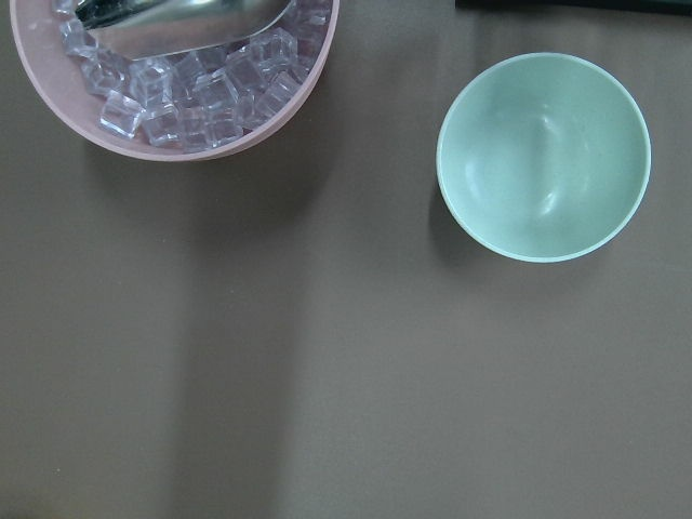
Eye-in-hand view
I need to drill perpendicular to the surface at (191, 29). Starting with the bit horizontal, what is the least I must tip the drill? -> 45 deg
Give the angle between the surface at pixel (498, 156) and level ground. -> 3 deg
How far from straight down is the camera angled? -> 3 deg
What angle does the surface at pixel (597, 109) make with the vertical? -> 24 deg
